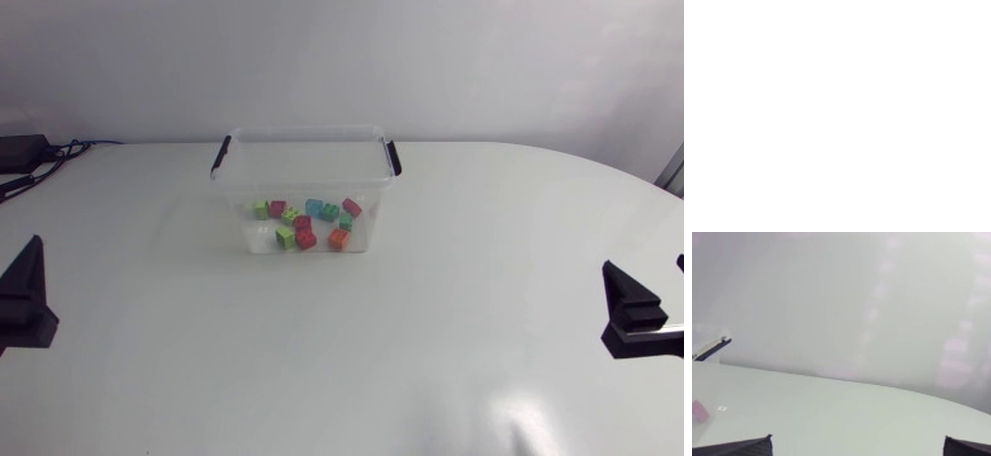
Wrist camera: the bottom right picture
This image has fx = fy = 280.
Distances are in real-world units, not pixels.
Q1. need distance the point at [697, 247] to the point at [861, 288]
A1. 51.5 centimetres.

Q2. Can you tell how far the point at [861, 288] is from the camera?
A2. 76.9 centimetres.

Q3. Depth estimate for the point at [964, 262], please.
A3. 74.1 centimetres.

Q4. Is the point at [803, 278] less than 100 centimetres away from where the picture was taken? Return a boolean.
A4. True

